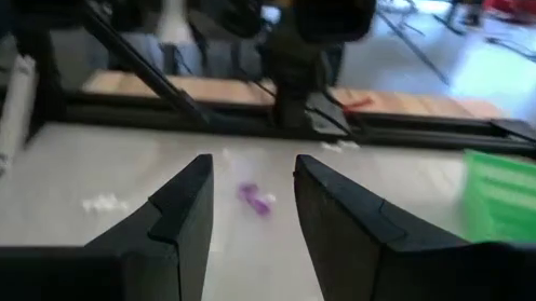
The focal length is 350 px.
in-plane offset from the tool axis to the green basket near column 520, row 194 (centimetres) ... right: 32.9 and down: 17.5
